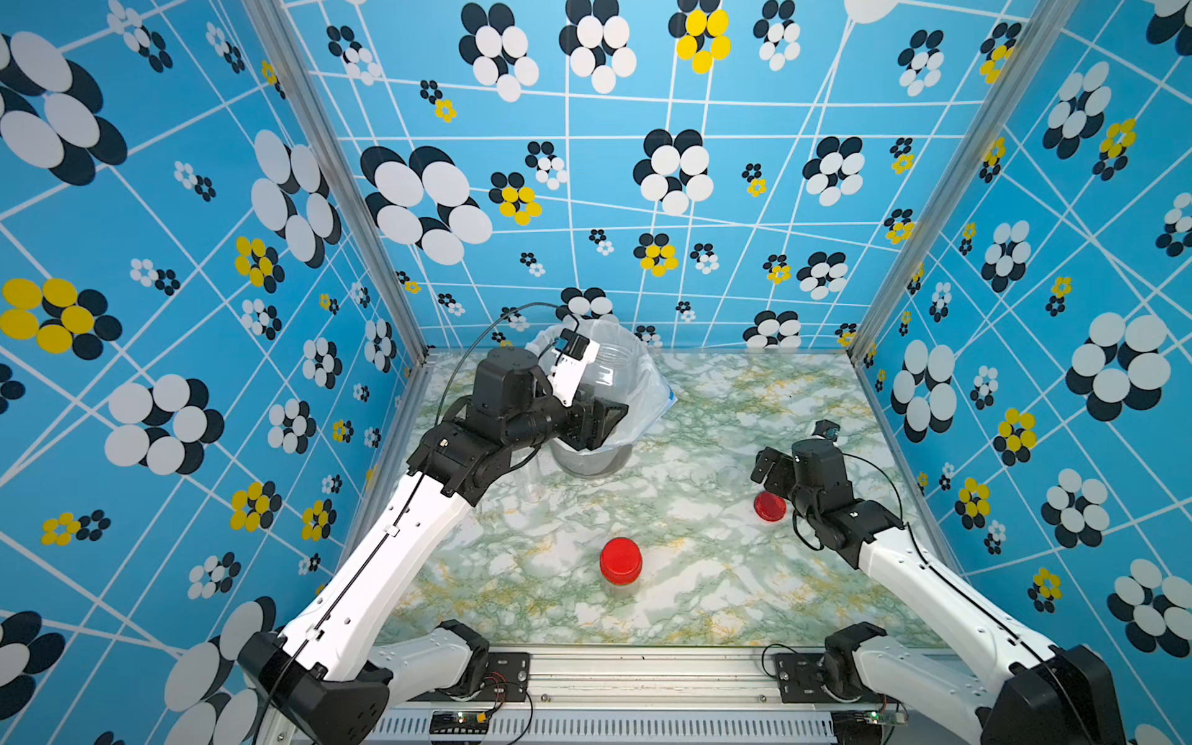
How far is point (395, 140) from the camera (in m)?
0.86
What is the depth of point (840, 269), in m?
1.07
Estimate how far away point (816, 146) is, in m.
0.87
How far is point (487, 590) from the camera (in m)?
0.84
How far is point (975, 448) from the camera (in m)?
0.87
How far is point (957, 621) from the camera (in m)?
0.46
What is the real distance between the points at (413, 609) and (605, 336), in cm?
61.8
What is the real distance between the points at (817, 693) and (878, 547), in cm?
35.1
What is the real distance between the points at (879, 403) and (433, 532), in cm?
114.0
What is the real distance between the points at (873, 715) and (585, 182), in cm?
105.9
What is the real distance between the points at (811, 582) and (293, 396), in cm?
98.7
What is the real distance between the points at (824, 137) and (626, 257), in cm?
44.6
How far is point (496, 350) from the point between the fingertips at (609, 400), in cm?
21.2
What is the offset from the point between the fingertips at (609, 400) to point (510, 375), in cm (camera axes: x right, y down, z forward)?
-10.6, -3.0, -18.9
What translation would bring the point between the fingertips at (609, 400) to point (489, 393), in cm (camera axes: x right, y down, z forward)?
-12.8, -1.2, -19.1
